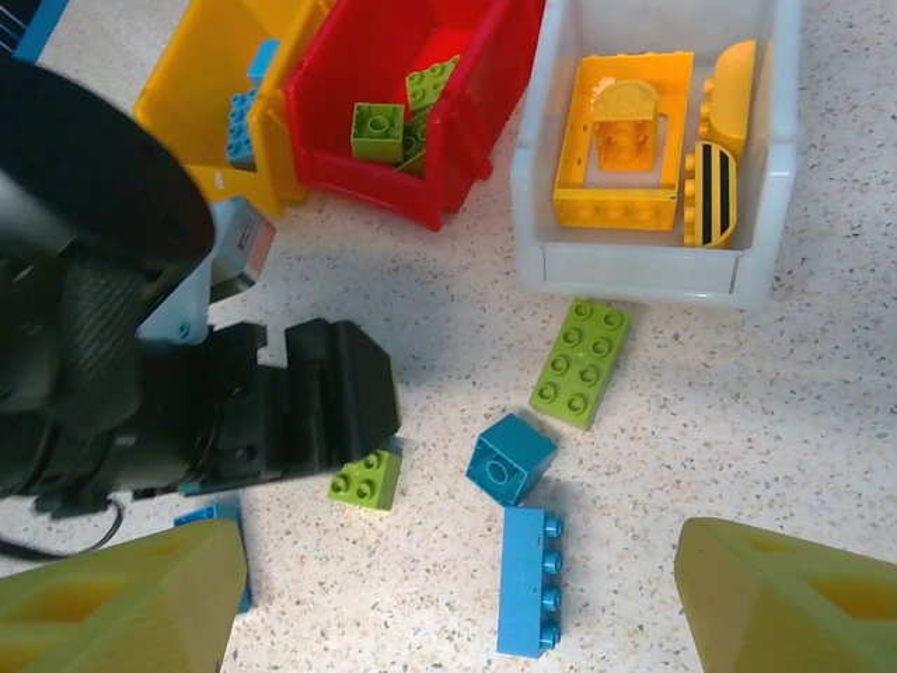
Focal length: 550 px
- In image coordinates, is the end effector's position left of the yellow lego @ (x=726, y=90)?
A. Yes
B. No
- A.
- Left or right: which way does the small green brick @ (x=575, y=377) travel to reach the yellow lego @ (x=726, y=90) in this shot?
A. left
B. right
- B.
- Moving the white bin @ (x=586, y=262) horizontally to reach the yellow lego @ (x=726, y=90): right or left?
A. left
B. right
- B.
- The yellow lego @ (x=726, y=90) remains still. In the picture, must the white bin @ (x=586, y=262) travel down or up to get to it?
A. down
B. up
- B.
